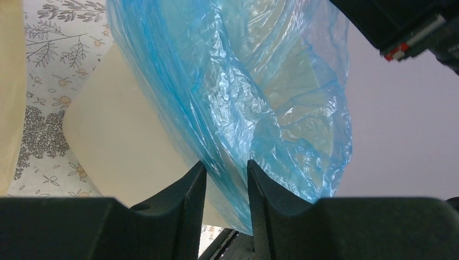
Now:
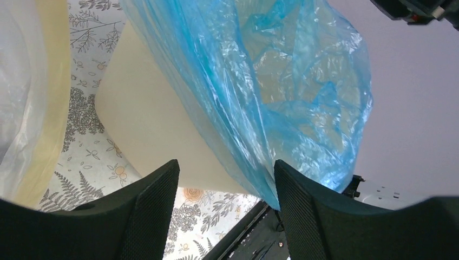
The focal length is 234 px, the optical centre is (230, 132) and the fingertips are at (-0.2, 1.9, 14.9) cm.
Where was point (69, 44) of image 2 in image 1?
[24, 57]
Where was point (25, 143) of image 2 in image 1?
out of view
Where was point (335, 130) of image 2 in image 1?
[317, 170]
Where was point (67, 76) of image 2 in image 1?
[22, 93]
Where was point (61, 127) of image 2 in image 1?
[14, 152]
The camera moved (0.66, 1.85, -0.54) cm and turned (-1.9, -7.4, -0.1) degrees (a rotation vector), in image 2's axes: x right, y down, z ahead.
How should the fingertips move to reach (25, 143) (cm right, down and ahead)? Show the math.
Same point in image 1: out of view, so can't triangulate
Depth by eye ≈ 24.7 cm
Right of the camera ≈ -22.1 cm
Down from the camera ≈ 1.1 cm
From the fingertips = (right, down, depth) − fingertips = (-22.1, 1.1, 24.7) − (-0.2, 1.9, 14.9) = (-21.9, -0.8, 9.8) cm
Between the fingers? no
